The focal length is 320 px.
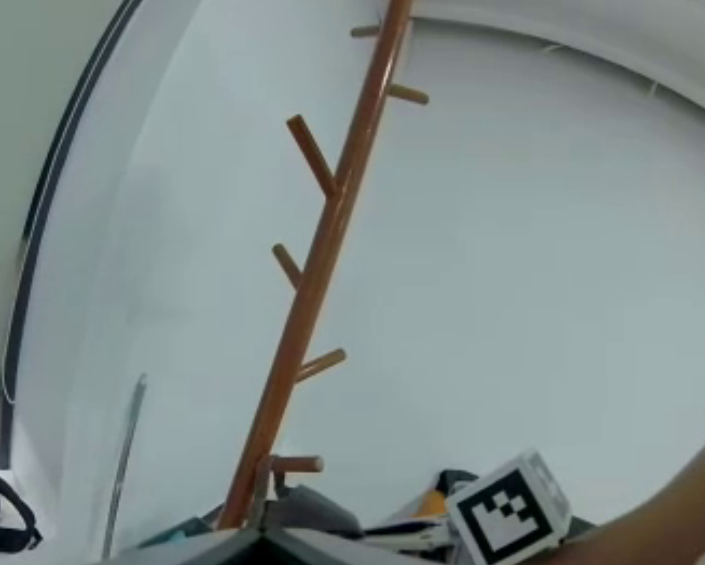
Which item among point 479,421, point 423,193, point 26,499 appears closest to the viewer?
point 26,499

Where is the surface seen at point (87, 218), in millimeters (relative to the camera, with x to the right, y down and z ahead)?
(-459, -146, 476)

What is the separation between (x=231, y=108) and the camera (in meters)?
0.694

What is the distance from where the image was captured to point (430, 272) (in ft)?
4.296

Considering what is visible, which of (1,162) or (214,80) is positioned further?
(214,80)

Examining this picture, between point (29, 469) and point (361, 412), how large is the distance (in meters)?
1.133

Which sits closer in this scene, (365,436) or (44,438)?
(44,438)

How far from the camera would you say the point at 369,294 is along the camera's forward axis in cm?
131.9

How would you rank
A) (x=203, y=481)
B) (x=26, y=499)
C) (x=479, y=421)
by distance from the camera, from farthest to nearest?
1. (x=479, y=421)
2. (x=203, y=481)
3. (x=26, y=499)

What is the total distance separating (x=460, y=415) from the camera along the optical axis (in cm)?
119.7

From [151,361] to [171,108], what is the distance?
0.512m

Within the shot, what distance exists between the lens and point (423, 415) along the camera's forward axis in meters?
1.214

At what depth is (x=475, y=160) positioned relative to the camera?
4.483 ft

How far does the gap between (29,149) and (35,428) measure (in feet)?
1.914

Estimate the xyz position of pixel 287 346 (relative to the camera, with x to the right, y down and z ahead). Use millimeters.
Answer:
(-69, 68, 346)

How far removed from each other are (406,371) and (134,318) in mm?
994

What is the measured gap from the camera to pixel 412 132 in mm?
1417

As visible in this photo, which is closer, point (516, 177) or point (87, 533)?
point (87, 533)

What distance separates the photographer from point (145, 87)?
50.5 cm

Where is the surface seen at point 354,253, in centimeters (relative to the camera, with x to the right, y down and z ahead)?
(1.0, -11.6, 135.5)

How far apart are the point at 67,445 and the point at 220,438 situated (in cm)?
55.7

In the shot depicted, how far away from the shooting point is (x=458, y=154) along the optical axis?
1.380 m

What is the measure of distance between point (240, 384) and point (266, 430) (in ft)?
2.267
